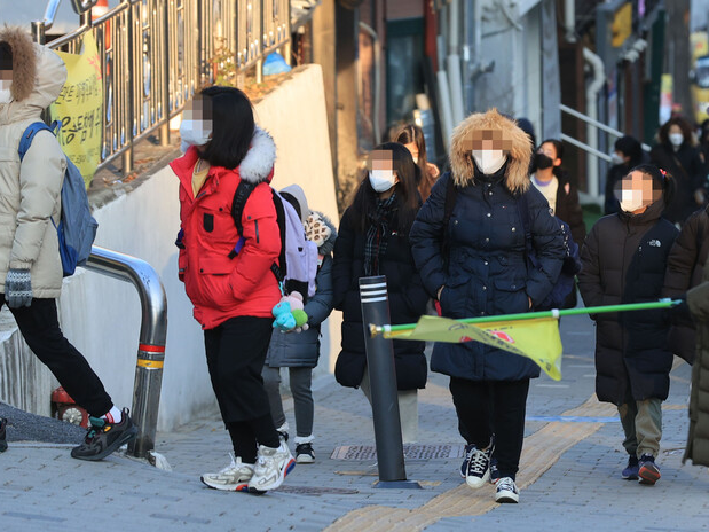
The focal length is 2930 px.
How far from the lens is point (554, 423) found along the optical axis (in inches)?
727

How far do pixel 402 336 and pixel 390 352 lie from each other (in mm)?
2957

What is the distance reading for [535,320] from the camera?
1123 cm

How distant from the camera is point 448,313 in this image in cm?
1338

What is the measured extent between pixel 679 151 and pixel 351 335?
17.3 metres

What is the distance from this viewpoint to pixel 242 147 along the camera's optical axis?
38.9 feet

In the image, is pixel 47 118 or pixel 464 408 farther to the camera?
pixel 47 118

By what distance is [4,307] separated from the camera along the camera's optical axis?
1619 centimetres

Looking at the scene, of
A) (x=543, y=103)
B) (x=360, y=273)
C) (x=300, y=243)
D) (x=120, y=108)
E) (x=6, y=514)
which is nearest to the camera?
(x=6, y=514)

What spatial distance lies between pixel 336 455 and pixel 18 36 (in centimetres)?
535

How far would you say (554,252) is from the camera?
43.9 feet

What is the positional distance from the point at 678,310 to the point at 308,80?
16195 millimetres

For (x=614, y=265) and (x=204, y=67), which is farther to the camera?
(x=204, y=67)

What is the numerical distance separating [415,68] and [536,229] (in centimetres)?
2663

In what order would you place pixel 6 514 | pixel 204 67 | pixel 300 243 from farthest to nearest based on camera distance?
pixel 204 67 > pixel 300 243 > pixel 6 514

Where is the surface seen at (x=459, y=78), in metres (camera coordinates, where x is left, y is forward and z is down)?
(-1.40, 38.90, -2.49)

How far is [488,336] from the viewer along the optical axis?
10.9m

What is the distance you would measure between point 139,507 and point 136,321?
757 centimetres

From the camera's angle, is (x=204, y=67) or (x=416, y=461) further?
(x=204, y=67)

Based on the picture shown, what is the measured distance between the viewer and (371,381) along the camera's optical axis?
13.9m

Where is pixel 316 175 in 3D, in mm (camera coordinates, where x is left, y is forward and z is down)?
(329, 25456, -782)

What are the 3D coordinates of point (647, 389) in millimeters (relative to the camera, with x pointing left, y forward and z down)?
(-1447, 14427, 607)

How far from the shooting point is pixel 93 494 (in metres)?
11.4
